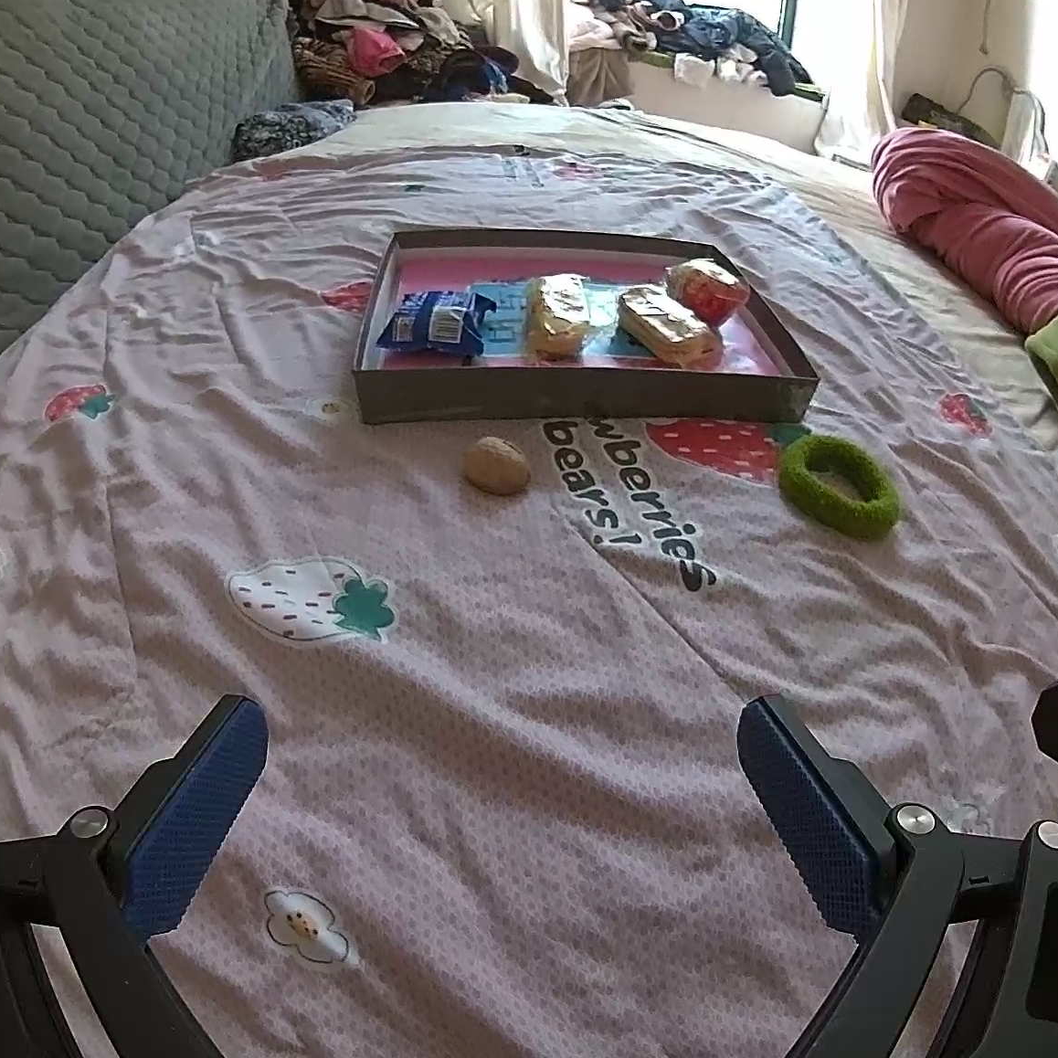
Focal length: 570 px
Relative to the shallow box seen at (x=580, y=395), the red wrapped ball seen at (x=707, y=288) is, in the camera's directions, 10.6cm to the right, 10.1cm up and 4.2cm forward.
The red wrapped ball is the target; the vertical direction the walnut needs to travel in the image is up.
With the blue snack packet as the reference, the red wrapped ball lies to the right in the picture.
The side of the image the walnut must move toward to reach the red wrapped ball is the right.
